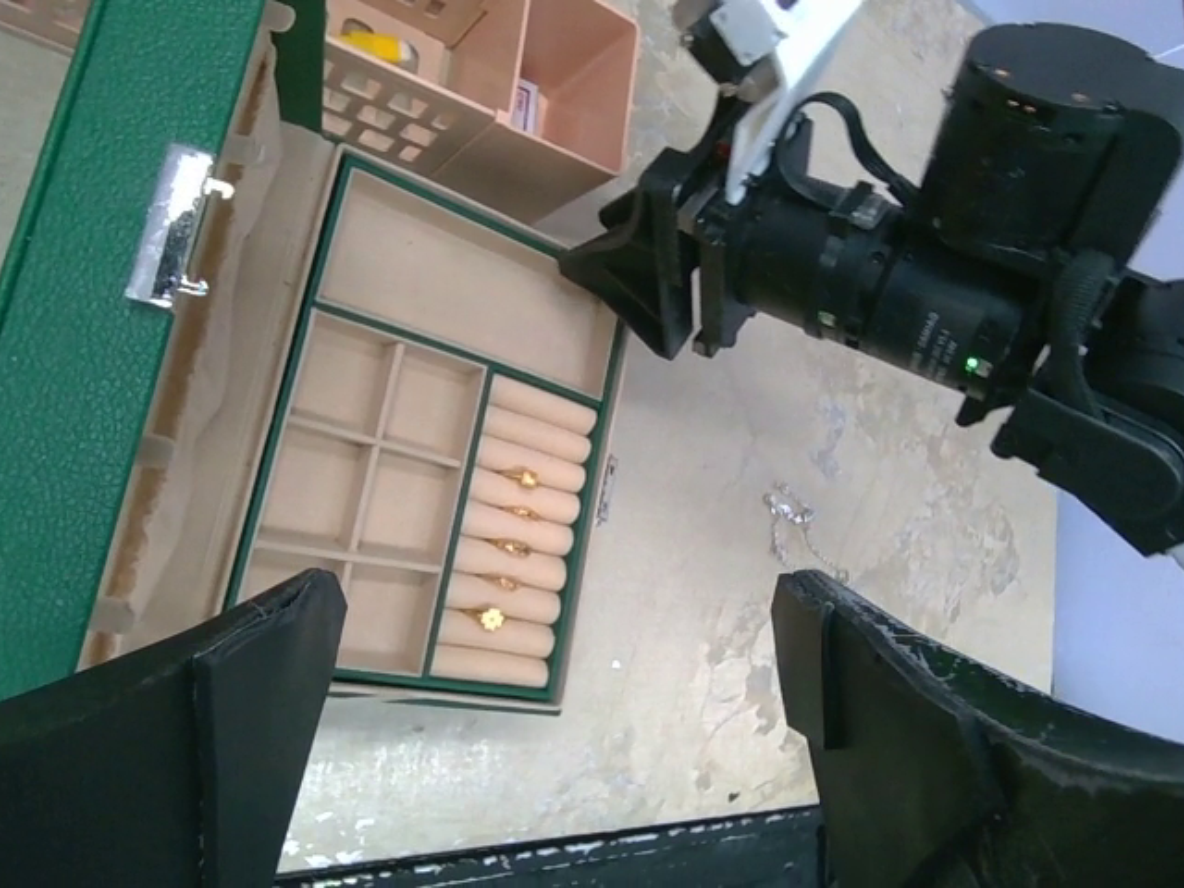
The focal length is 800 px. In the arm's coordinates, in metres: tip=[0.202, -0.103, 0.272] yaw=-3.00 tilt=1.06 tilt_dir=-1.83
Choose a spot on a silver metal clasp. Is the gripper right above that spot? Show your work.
Silver metal clasp: pixel (185, 185)
Spot straight below the gripper: (261, 552)
Offset right in the image ≈ -0.063 m
Offset up in the image ≈ 0.079 m
Image right, in the arm's axes = (cos(yaw), sin(yaw)) = (cos(-3.00), sin(-3.00)) = (-0.990, -0.141)
Image up, in the arm's axes = (-sin(yaw), cos(yaw)) = (0.141, -0.990)
Move = offset right × image right + offset up × image up = -0.063 × (-0.990, -0.141) + 0.079 × (0.141, -0.990) = (0.074, -0.069) m
New position = tip + move = (0.202, -0.103) + (0.074, -0.069) = (0.276, -0.172) m
Distance to move = √(0.074² + (-0.069)²) = 0.101 m
Lined up (within 0.02 m)? 0.101 ≥ 0.02, so no
